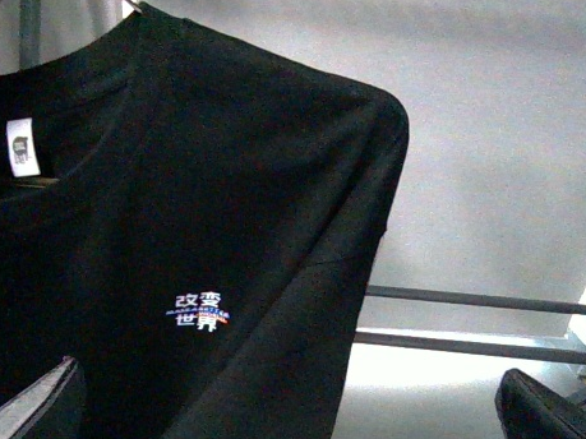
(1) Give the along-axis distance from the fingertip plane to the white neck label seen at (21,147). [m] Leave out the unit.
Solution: 0.190
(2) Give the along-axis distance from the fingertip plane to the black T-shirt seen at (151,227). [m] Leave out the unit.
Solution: 0.180
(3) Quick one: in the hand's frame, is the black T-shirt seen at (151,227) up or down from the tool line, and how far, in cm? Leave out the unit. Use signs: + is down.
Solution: +4.6
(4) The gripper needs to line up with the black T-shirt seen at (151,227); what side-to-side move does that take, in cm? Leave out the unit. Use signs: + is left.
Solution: +5.8
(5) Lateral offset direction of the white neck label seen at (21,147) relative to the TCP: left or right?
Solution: left
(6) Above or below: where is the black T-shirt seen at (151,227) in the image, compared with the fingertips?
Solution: above
